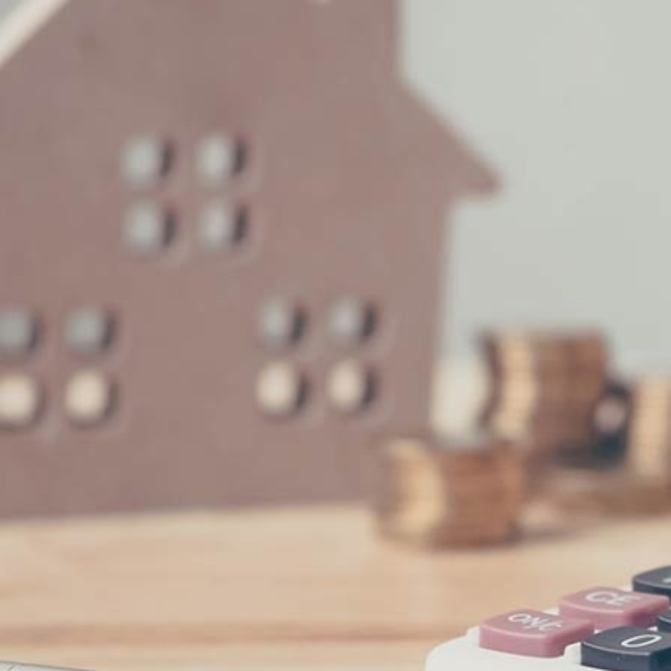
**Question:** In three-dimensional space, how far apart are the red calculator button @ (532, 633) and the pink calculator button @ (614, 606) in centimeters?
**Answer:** 2.1 centimeters

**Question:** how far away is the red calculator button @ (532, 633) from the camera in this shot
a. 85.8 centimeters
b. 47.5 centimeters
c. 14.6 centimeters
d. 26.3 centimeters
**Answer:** b. 47.5 centimeters

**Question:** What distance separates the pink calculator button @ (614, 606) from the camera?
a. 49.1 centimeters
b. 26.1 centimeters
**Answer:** a. 49.1 centimeters

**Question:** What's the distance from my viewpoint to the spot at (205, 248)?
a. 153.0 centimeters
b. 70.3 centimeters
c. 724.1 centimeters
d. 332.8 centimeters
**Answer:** b. 70.3 centimeters

